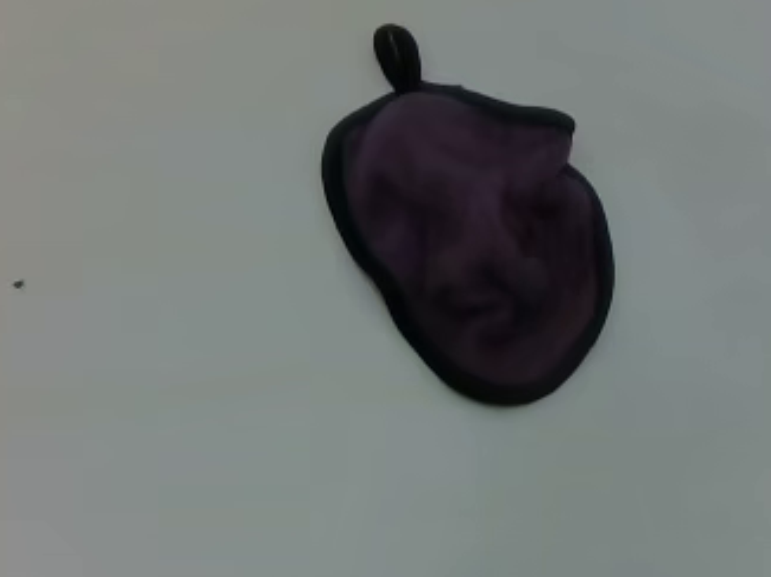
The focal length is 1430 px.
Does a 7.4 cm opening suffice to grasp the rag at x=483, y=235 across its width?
no
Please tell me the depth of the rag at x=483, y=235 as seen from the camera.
around 584 mm
